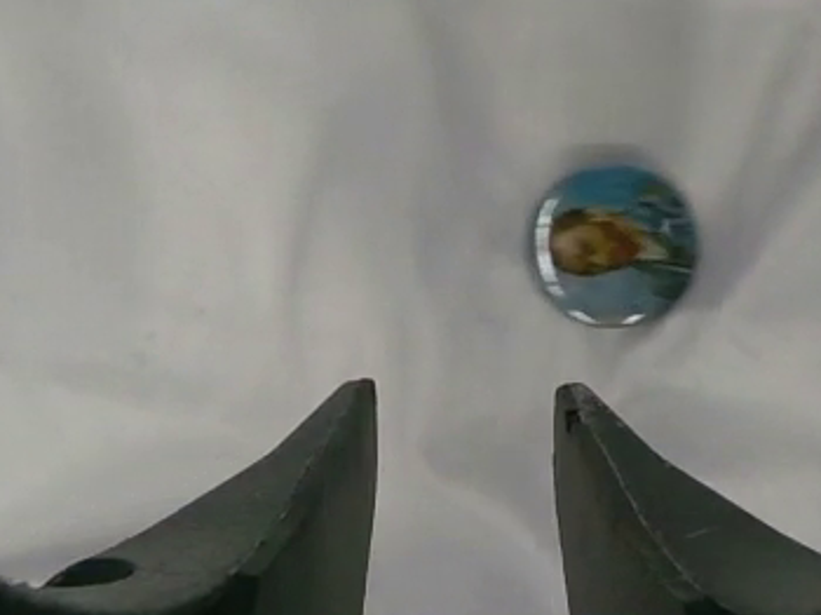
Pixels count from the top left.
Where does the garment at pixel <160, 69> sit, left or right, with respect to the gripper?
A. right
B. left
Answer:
B
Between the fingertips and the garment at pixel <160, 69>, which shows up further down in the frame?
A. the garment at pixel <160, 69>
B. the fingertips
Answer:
B
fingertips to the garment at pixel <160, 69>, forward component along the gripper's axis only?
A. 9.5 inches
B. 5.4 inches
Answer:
B
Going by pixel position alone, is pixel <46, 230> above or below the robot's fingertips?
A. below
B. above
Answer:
B
